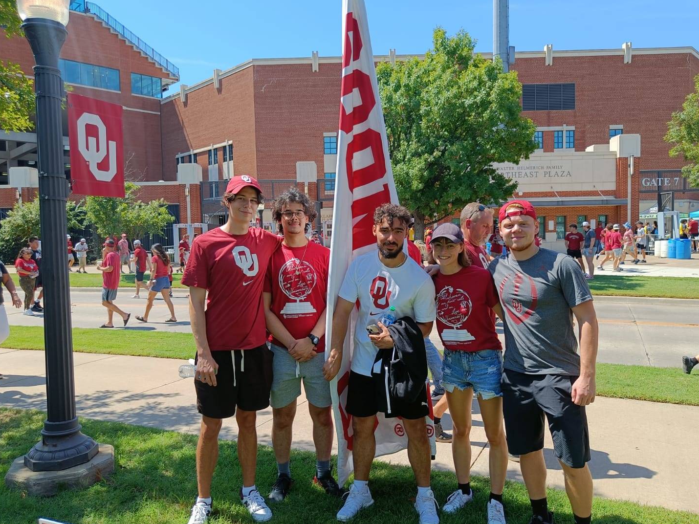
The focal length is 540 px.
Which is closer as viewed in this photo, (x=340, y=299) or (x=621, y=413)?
(x=340, y=299)

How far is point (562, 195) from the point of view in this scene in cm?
3769

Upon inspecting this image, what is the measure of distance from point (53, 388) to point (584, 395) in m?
3.54

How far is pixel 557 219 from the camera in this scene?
125ft

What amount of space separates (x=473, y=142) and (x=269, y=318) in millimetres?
15135

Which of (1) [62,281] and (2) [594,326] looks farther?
(1) [62,281]

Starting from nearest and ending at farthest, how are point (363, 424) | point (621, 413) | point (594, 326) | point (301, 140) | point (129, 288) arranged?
point (594, 326) < point (363, 424) < point (621, 413) < point (129, 288) < point (301, 140)

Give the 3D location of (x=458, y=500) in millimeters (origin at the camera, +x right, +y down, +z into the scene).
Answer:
(703, 1542, 3455)

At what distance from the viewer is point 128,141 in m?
49.3

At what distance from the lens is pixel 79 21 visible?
44.7 m

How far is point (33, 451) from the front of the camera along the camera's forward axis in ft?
13.0

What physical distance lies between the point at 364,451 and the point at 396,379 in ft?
1.92

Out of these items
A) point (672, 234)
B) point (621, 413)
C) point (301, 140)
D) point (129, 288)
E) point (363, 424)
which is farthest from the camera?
point (301, 140)

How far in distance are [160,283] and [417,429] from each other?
9723 millimetres

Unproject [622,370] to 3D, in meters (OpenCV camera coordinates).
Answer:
(3.50, 1.38, 6.82)

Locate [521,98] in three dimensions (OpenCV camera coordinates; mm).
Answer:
(13322, -12604, 41286)

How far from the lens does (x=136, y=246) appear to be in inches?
657

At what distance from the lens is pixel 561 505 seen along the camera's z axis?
3.47 metres

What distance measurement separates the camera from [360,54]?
3881mm

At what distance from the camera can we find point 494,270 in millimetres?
3266

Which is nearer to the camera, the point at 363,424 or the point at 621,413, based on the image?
the point at 363,424

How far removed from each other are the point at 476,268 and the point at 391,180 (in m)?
1.09

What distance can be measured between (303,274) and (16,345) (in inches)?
304
